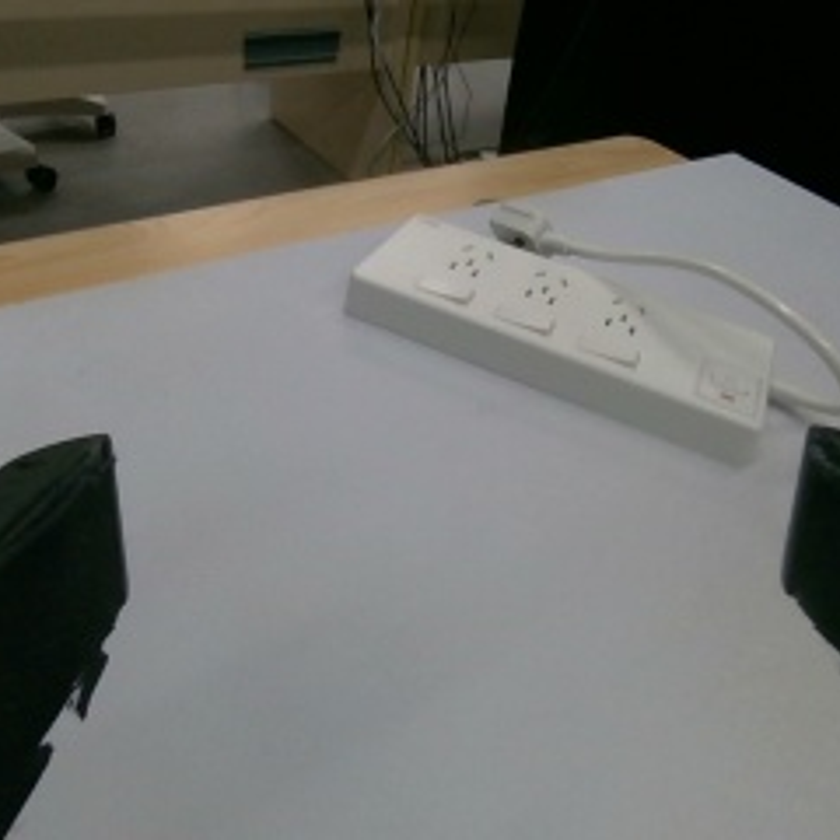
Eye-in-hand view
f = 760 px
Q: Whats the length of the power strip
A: about 8.3 inches
